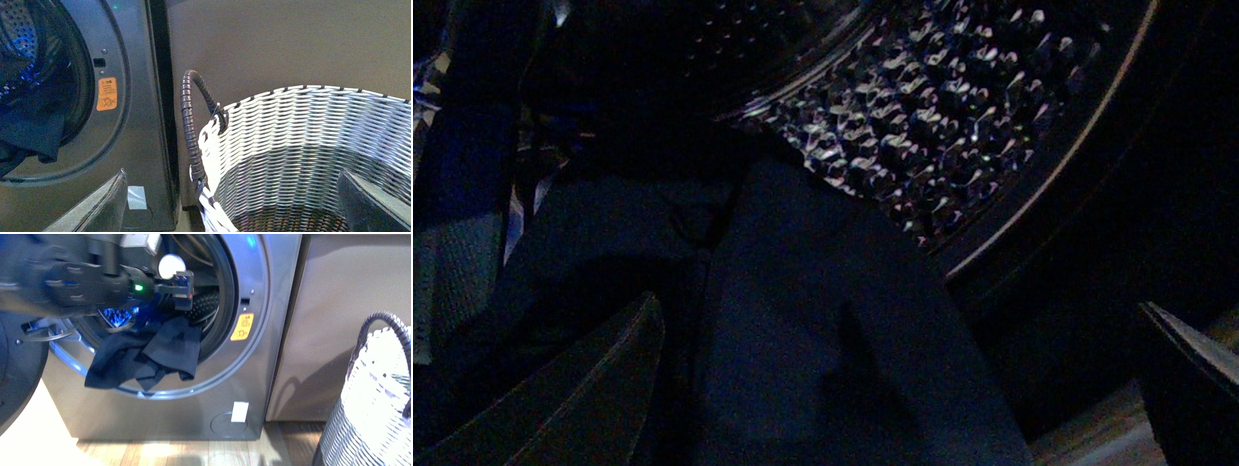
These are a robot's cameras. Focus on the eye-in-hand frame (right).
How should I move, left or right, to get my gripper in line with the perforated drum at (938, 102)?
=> right
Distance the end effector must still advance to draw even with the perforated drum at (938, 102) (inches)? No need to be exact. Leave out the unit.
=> 14
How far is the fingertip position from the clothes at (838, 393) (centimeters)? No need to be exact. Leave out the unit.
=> 11
